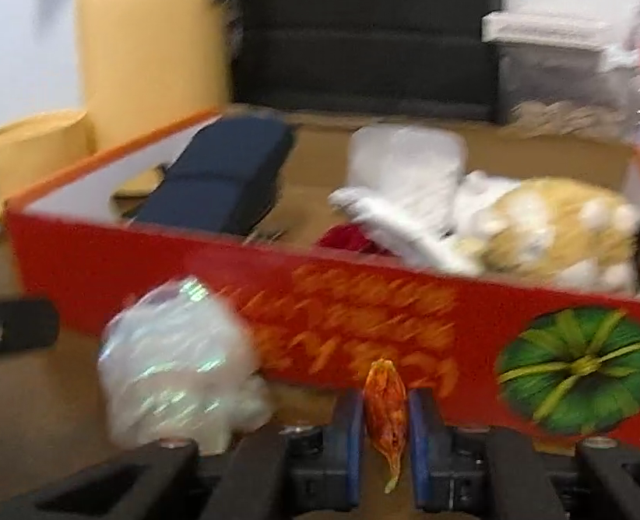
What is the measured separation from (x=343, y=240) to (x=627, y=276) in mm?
149

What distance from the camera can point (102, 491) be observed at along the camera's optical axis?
0.255 feet

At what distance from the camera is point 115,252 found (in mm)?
248

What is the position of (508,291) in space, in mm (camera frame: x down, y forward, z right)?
(10, 184, 62)

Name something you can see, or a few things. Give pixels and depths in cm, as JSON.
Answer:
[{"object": "yellow plush toy", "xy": [549, 225], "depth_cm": 24.2}, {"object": "red cardboard box", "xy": [353, 317], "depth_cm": 21.3}, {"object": "navy case", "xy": [222, 177], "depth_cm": 31.5}]

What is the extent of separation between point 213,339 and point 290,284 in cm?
3.7

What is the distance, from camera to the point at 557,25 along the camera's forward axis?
15.58 inches

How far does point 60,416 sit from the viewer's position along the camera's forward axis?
0.769ft

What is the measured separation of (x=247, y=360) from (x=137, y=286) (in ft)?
0.26

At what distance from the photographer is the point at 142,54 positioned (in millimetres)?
443

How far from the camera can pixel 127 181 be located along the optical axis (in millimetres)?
365

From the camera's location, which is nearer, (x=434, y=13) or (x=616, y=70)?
(x=616, y=70)

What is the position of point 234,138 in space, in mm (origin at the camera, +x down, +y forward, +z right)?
(-73, 342, -52)

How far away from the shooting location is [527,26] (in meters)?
0.41

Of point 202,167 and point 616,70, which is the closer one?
point 202,167

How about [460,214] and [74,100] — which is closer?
[460,214]

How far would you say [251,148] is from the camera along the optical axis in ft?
1.09
